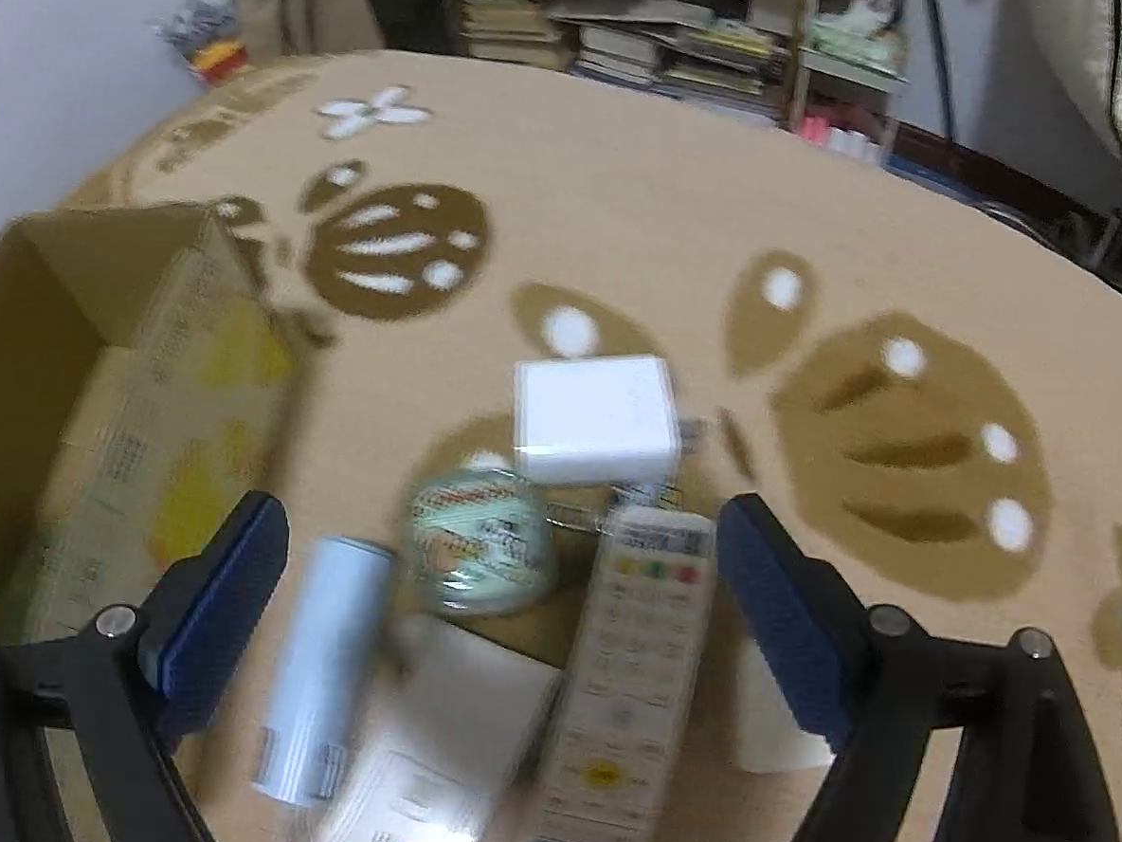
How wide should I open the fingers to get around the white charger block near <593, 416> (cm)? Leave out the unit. 6.6
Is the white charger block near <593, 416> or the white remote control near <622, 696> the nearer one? white remote control
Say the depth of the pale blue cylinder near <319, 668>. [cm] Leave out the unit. 17.7
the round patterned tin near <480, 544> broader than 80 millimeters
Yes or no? no
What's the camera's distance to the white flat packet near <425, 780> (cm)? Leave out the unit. 15.7
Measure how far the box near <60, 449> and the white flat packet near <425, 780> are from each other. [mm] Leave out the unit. 256
